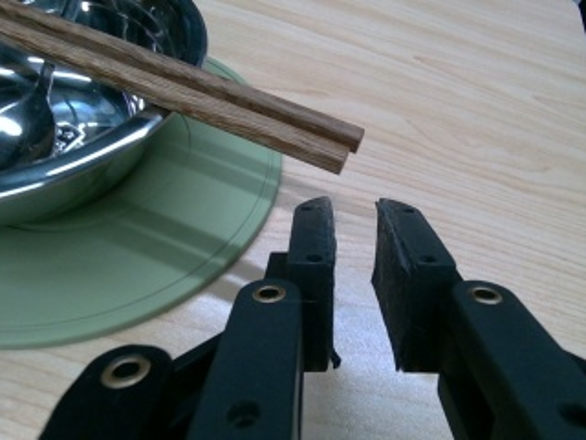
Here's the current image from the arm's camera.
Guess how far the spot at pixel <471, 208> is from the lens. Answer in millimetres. 173 millimetres
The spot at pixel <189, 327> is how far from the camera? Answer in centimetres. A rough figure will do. 13 centimetres
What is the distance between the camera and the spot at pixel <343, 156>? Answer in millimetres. 109 millimetres
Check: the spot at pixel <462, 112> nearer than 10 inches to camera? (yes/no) Yes
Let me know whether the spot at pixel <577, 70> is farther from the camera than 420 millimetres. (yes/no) No
